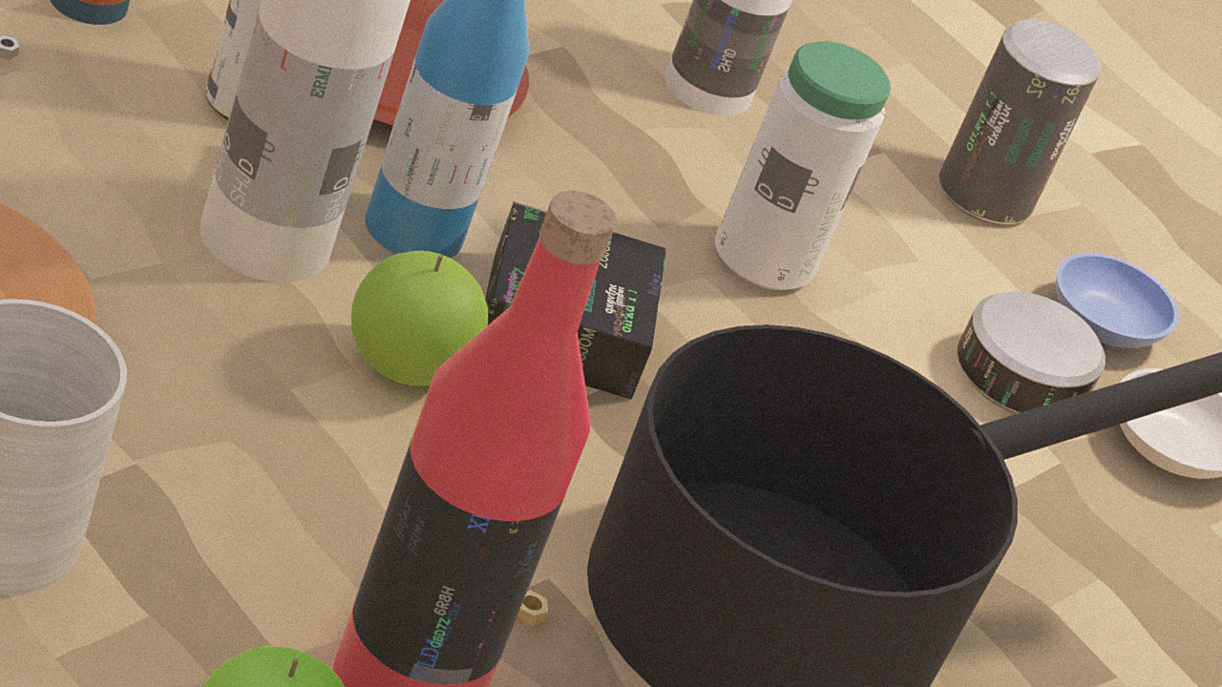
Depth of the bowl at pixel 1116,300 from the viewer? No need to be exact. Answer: Roughly 6 ft.
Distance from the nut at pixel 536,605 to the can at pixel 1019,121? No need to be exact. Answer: Roughly 2 ft.
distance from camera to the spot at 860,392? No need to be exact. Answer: Roughly 5 ft.
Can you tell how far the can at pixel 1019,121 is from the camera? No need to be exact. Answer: Roughly 6 ft.
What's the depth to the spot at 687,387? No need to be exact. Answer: Roughly 5 ft.
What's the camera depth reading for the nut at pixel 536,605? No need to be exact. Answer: Roughly 5 ft.
